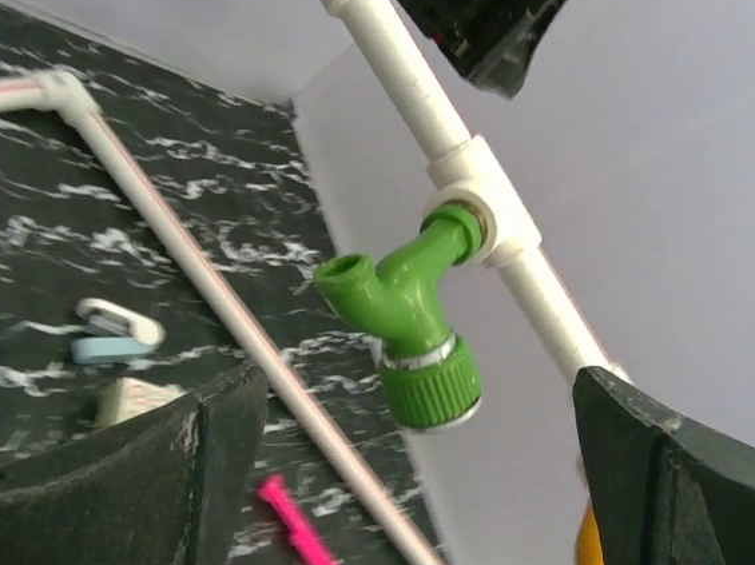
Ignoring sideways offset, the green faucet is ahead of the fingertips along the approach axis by 46 mm.
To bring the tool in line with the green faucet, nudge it left.
